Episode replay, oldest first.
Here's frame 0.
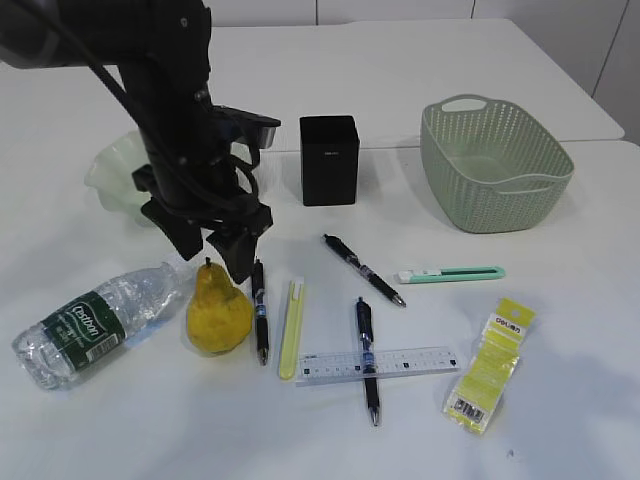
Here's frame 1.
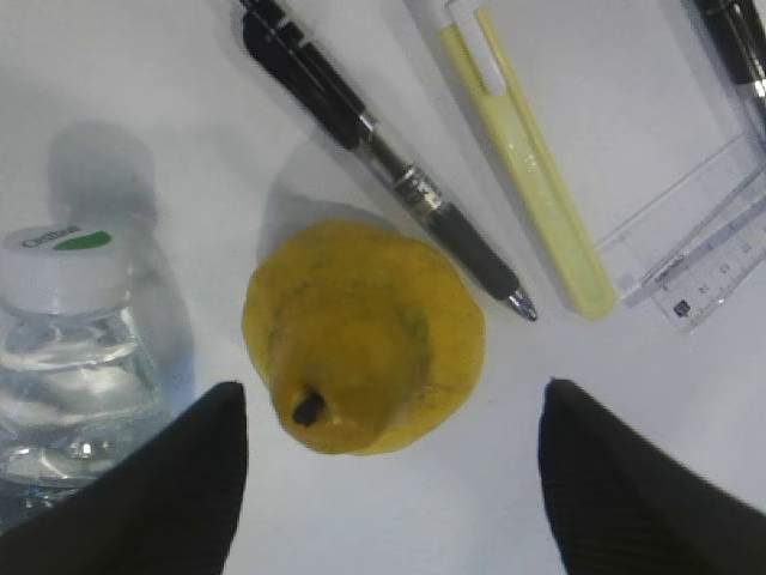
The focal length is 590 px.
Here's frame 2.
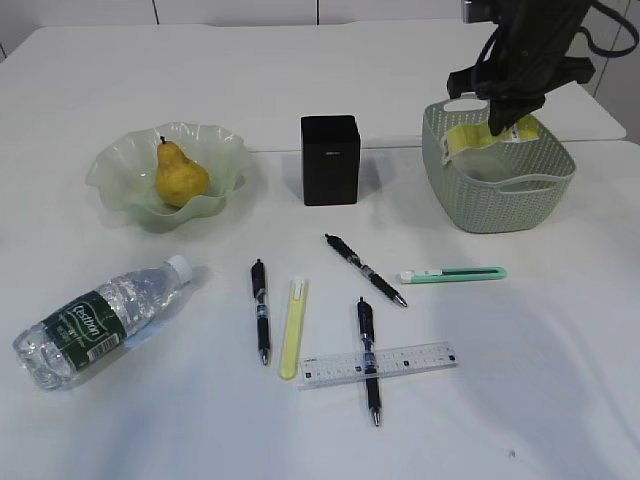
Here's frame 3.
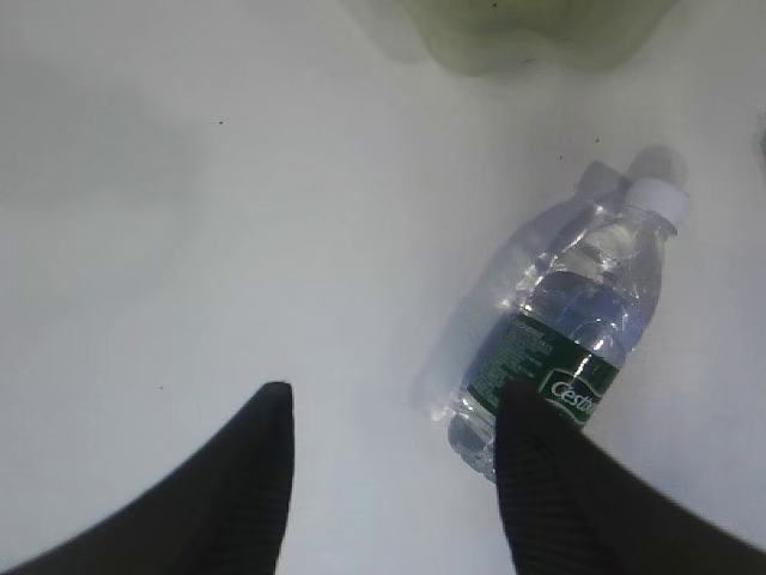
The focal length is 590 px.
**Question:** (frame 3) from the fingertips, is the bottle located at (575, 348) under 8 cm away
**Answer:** No.

